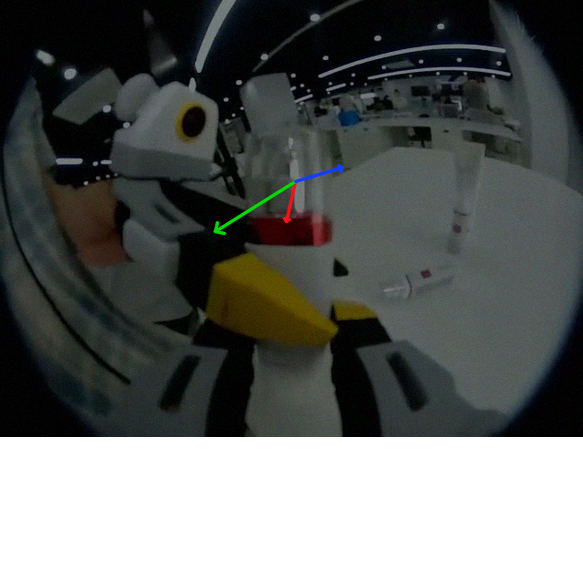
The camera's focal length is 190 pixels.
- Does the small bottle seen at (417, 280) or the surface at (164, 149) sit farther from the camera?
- the small bottle seen at (417, 280)
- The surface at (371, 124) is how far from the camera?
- 8 feet
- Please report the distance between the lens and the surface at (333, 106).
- 16 feet
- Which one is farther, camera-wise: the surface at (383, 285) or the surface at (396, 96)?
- the surface at (396, 96)
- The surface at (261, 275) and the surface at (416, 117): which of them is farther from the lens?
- the surface at (416, 117)
